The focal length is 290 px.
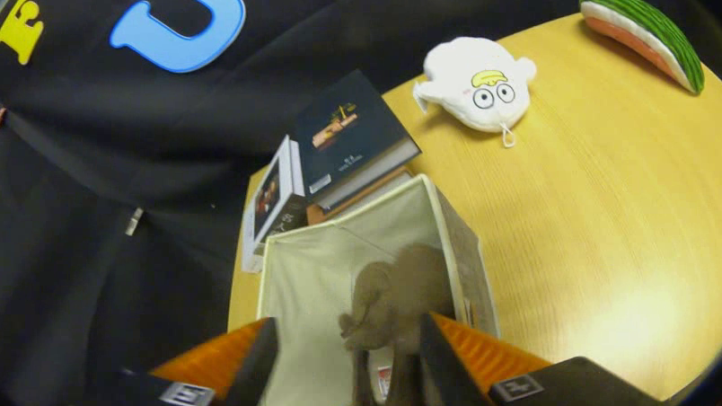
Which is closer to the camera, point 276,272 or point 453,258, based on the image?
point 453,258

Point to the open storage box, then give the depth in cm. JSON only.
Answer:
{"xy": [305, 336], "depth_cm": 30.6}

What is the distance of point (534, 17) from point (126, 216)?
1.457 m

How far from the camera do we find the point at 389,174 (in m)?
0.386

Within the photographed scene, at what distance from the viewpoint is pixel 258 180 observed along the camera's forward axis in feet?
2.773

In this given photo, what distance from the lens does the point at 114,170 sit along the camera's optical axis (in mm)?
692

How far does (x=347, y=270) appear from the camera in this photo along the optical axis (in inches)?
15.14

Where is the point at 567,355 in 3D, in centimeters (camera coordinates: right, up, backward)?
(22.5, -18.6, -21.4)

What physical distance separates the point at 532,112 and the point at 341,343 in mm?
484

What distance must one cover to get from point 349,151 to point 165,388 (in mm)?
372

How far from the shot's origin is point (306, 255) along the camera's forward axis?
0.351 m

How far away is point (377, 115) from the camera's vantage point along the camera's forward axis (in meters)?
0.405

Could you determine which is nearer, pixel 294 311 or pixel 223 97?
pixel 294 311

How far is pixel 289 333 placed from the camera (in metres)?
0.290

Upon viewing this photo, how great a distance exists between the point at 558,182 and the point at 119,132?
1.020m

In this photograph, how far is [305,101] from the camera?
2.346 feet

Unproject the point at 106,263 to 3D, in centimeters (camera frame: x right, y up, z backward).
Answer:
(-79.0, -21.8, -64.2)

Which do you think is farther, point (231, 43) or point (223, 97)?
point (223, 97)
